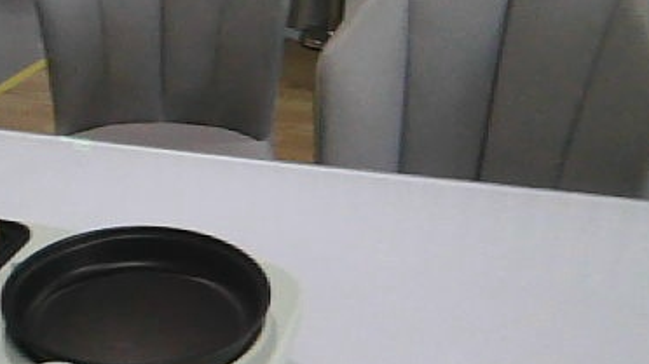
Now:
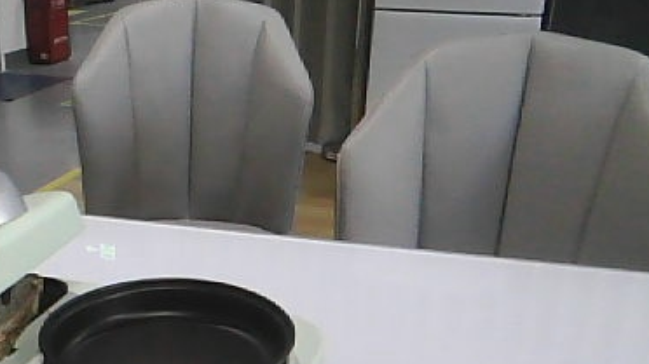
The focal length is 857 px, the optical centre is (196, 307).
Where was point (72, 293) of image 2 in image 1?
[33, 243]
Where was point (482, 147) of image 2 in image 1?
[467, 51]
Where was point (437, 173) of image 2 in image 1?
[419, 80]
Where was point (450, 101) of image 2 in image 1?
[435, 2]
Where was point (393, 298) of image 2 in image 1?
[373, 231]
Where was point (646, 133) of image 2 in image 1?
[636, 39]
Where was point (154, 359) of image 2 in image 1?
[126, 317]
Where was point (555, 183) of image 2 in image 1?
[540, 91]
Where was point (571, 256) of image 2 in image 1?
[553, 168]
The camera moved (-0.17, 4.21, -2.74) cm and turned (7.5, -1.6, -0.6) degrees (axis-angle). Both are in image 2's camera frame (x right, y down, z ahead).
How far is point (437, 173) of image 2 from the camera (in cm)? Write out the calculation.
Same point in image 1: (419, 80)
Lens distortion: small
Corrected for the turn = (419, 80) rotated by (-7.5, 1.6, 0.6) degrees = (441, 198)
Shift in y = 198 - 173 = 25 px
Pixels from centre = 198 - 307 = -109 px
Depth = (focal length × move down - pixels from centre × move ahead) / shift = (857 × 4.21 - (-109) × (-2.74)) / 25 = (3607.97 - 298.66) / 25 = 3309.31 / 25 = 132.4 cm
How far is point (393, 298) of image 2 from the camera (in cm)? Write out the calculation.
Same point in image 1: (373, 231)
Lens distortion: small
Corrected for the turn = (373, 231) rotated by (-7.5, 1.6, 0.6) degrees = (398, 345)
Shift in y = 345 - 298 = 47 px
Pixels from centre = 345 - 307 = 38 px
Depth = (focal length × move down - pixels from centre × move ahead) / shift = (857 × 4.21 - 38 × (-2.74)) / 47 = (3607.97 - (-104.12)) / 47 = 3712.09 / 47 = 79.0 cm
